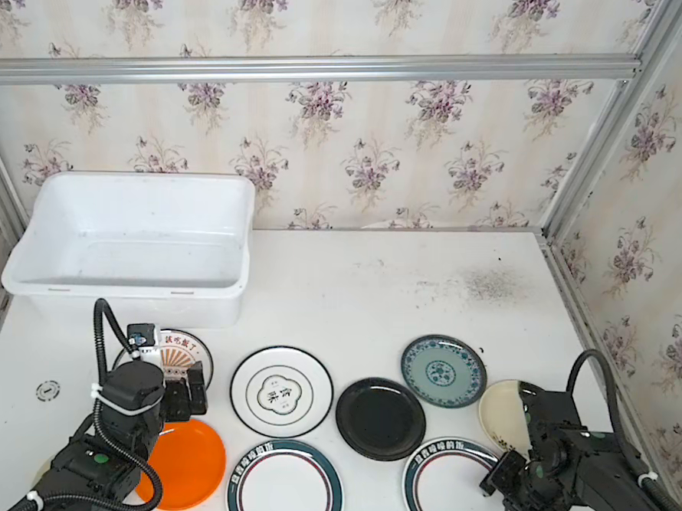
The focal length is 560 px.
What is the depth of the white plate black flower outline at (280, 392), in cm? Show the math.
True size ≈ 18.5 cm
Endpoints: (227, 392), (334, 392)
Size in pixels = 334 - 227 = 107 px
Distance = focal length × true size / size in pixels = 560 × 18.5 / 107 = 96.8 cm
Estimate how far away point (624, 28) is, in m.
0.961
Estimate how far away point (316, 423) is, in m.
0.924
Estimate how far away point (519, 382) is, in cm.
98.0
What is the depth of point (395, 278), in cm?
115.9
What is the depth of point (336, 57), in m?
1.019
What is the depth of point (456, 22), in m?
0.971
